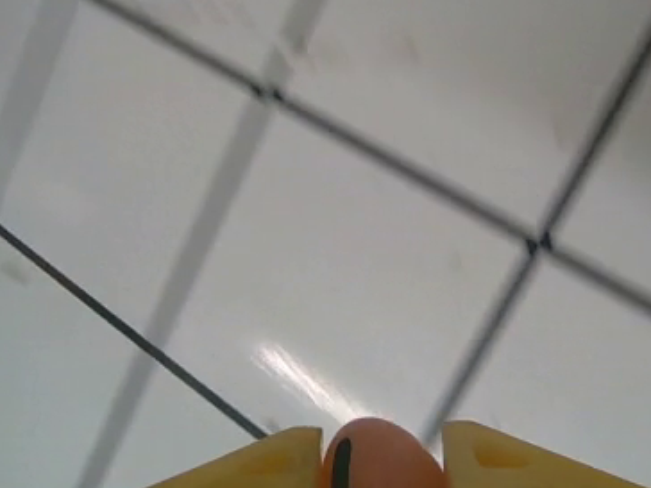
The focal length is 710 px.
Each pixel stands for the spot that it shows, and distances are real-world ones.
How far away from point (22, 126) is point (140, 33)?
66 mm

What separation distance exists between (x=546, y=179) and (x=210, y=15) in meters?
0.126

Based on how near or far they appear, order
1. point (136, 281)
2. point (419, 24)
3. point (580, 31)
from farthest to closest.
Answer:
point (136, 281), point (419, 24), point (580, 31)

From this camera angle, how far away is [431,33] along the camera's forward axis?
8.07 inches

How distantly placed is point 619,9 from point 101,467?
233mm

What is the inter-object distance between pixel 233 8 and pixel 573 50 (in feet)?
0.370

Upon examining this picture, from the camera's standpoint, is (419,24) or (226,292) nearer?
(419,24)

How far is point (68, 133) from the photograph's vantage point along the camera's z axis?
26.9 cm

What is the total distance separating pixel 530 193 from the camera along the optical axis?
194 mm

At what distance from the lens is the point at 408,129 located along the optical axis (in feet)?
0.687

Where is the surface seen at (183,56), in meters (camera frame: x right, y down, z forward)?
(-0.049, -0.065, 0.244)

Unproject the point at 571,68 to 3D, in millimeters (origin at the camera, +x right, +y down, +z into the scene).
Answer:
(67, -48, 188)

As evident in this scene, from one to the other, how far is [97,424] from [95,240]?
0.068 m

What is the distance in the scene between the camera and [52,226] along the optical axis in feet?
0.899

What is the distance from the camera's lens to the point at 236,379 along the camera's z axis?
24.0 centimetres

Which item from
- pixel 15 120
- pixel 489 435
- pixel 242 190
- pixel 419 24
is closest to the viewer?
pixel 489 435

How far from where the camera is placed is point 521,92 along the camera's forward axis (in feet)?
0.637

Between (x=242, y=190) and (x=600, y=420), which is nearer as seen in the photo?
(x=600, y=420)

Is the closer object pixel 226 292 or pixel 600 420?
pixel 600 420

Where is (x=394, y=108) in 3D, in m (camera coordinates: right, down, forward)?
(0.021, -0.041, 0.211)

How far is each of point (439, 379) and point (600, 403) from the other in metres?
0.045

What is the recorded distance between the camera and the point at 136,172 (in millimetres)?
255

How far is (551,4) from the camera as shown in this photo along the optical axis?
18.9cm
